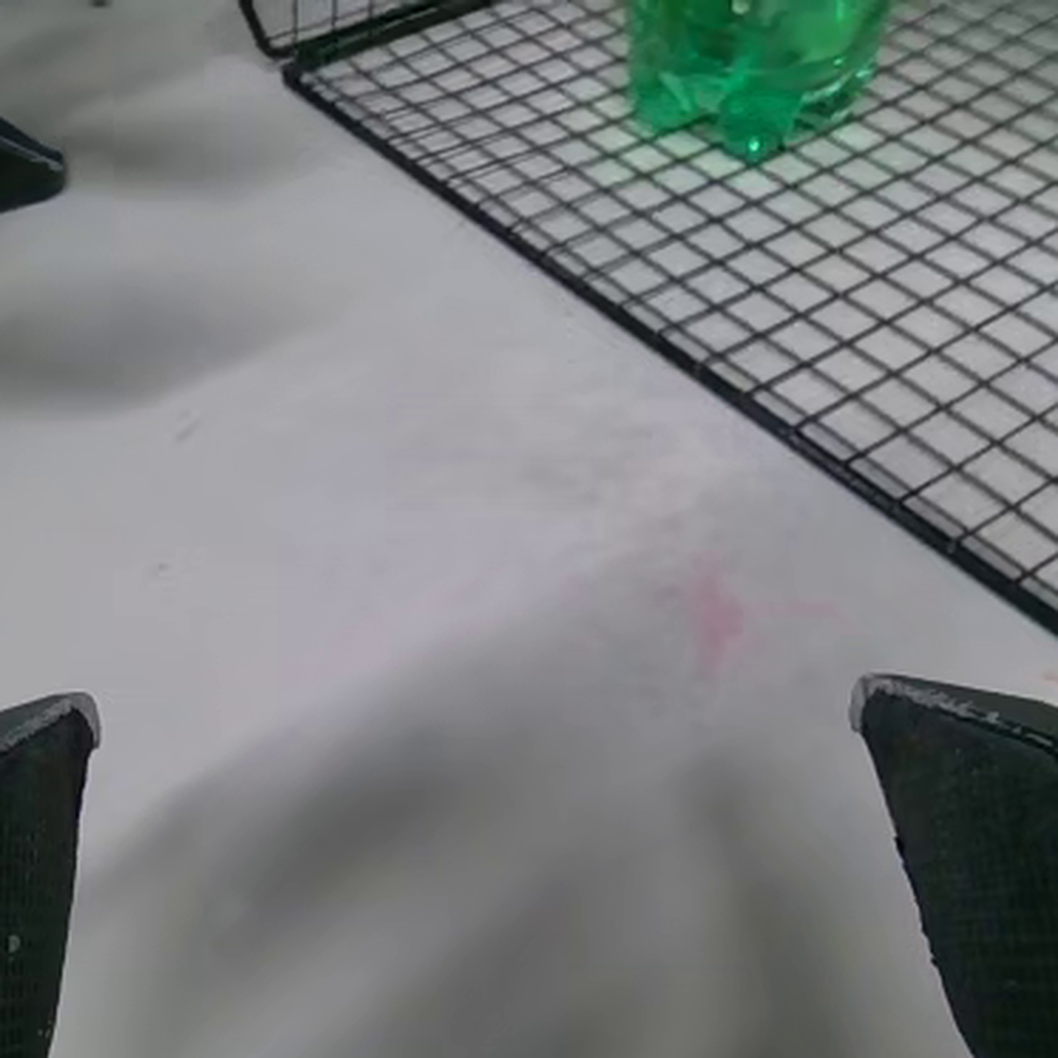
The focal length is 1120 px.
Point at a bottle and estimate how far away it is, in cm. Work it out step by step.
Position in the image: (772, 69)
Endpoints: (631, 82), (866, 82)
Size in pixels = 866 - 631 = 235 px
Physical size ≈ 5.7 cm
Depth = focal length * physical size / size in pixels = 1120 * 5.7 / 235 = 27.2 cm
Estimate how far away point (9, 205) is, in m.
0.156
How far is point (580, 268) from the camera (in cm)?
24.9
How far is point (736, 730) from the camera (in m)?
0.169
